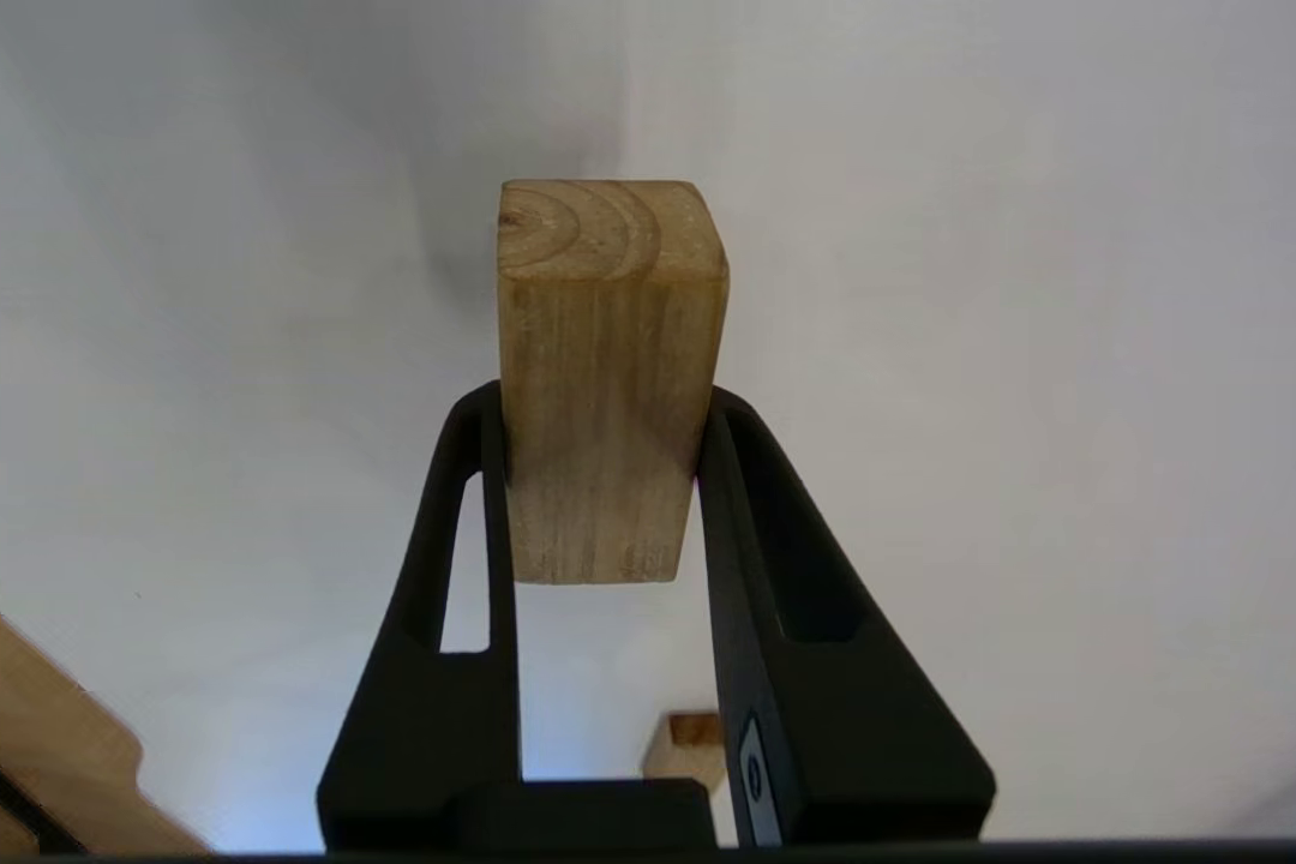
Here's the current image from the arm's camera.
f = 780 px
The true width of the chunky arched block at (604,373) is 3 centimeters.
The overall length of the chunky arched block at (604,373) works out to 6 centimeters.
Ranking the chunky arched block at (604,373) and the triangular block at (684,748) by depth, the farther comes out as the triangular block.
